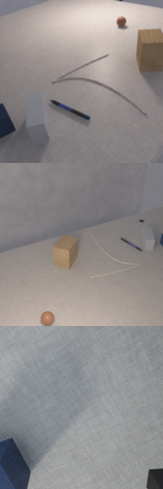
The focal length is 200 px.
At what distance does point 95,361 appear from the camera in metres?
0.191

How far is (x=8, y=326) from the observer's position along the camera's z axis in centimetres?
17.4

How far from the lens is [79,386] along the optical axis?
0.197 metres

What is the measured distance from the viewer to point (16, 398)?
0.194 meters

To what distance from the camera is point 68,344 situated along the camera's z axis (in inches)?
7.24

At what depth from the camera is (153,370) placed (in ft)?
0.657
